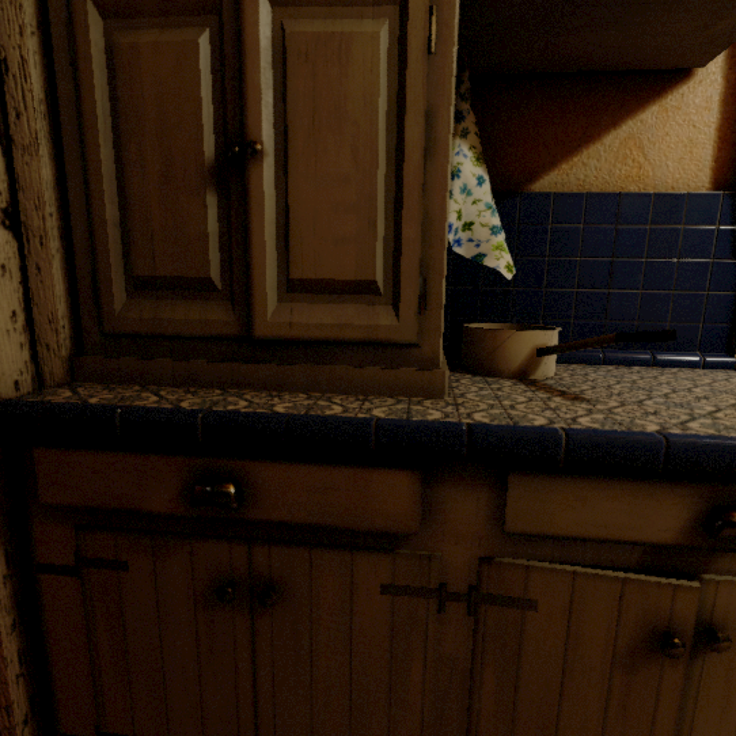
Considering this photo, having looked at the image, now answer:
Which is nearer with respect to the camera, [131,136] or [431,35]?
[431,35]

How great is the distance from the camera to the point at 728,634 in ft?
2.02

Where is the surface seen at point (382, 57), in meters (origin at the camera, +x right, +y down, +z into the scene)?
(0.02, -0.48, 0.69)

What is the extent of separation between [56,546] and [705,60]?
1690 mm

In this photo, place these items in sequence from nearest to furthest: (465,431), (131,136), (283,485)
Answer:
(465,431) → (283,485) → (131,136)

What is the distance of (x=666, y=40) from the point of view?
93 centimetres

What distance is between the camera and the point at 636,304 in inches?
44.9

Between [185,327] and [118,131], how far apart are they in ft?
1.17

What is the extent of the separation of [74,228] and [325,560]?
2.43 feet

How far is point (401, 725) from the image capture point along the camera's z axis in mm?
719

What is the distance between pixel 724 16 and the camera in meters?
0.85

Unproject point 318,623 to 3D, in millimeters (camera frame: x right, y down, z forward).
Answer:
(-80, 418, 706)

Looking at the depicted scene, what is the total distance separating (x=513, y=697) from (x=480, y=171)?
968 mm

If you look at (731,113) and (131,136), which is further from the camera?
(731,113)

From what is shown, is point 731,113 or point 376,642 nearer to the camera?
point 376,642

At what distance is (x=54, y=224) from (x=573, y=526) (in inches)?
39.7

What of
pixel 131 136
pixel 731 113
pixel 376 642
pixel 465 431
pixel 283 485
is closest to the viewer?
pixel 465 431

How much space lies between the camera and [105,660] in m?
0.78

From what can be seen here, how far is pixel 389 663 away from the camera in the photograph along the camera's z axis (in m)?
0.70

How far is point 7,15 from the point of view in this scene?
2.40 ft

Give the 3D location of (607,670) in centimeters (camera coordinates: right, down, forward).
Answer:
(36, 45, 64)

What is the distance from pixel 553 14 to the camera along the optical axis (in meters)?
0.86

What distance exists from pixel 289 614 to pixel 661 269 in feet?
3.89
